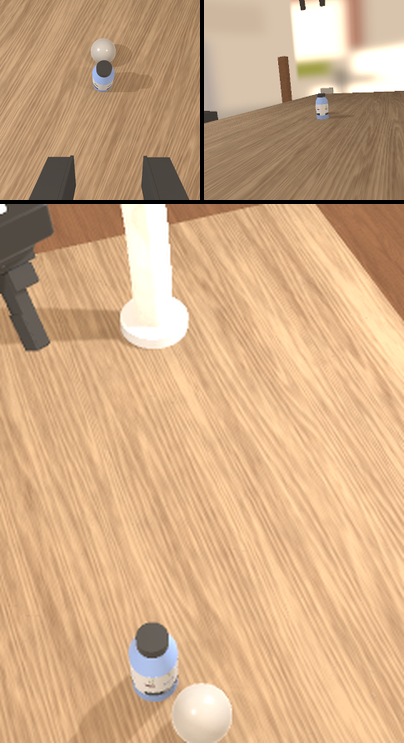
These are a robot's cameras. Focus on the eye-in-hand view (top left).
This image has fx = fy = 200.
Prompt: As seen in the photo, which lies farther from the camera: the ball near (103, 50) or the surface at (153, 2)?
Response: surface at (153, 2)

Prompt: The bottle near (103, 76) vs the surface at (163, 13): is the first one nearer the camera? Write 1 for yes and 0 for no.
Response: 1

Prompt: Find the depth of the surface at (15, 114). Report lengths in centimetres. Number only.
Response: 43.9

Prompt: Looking at this photo, what's the depth of the surface at (21, 34)? Report lengths in centimetres. Number only.
Response: 48.2

Prompt: Let me know the depth of the surface at (59, 147). Report lengths in centimetres. Number only.
Response: 42.5

Prompt: Camera-to-surface at (108, 130) range? Report lengths in centimetres. Number only.
Response: 43.5

Prompt: Give the depth of the surface at (15, 106) relative to the camera. Report lengths in centimetres. Number only.
Response: 44.3

